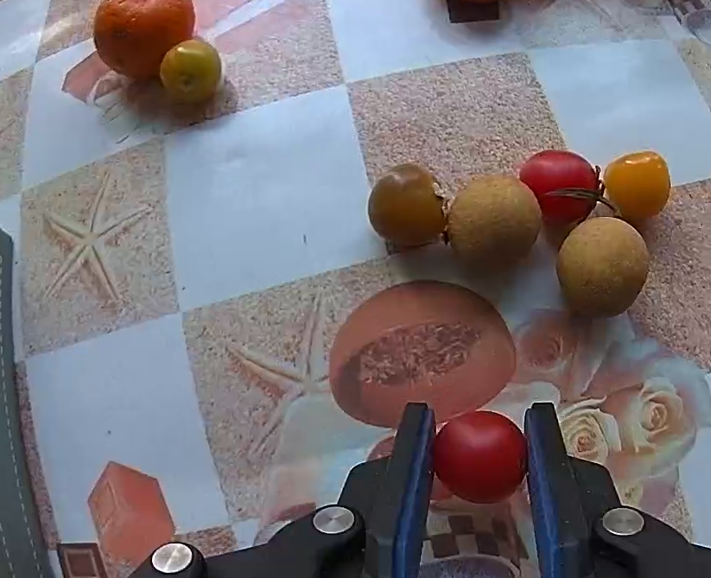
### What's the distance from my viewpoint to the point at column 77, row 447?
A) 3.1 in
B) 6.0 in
B)

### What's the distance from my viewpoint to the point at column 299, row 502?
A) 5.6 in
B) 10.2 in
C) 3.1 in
A)

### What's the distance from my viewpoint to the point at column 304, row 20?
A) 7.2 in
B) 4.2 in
A)

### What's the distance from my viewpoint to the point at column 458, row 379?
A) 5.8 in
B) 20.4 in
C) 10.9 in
A)

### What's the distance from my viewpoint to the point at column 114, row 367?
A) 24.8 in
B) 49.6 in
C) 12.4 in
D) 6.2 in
D)

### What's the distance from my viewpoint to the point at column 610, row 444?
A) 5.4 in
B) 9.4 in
A)

